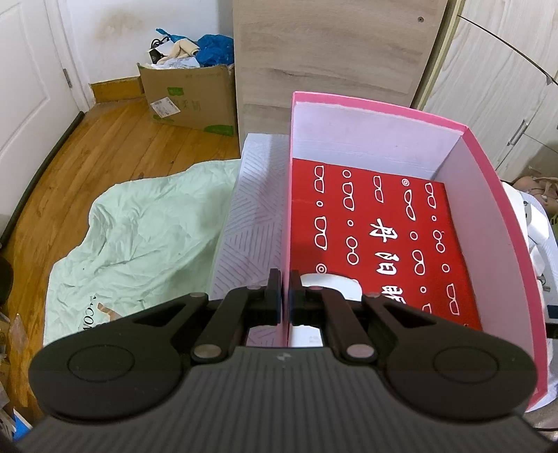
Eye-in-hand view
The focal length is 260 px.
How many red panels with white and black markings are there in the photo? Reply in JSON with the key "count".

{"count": 1}

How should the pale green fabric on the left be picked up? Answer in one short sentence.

Pinch a raised fold of the fabric and lift it gently.

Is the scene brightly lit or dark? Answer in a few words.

Brightly lit

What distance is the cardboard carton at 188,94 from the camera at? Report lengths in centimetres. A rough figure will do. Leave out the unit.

71

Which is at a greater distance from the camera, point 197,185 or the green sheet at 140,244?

point 197,185

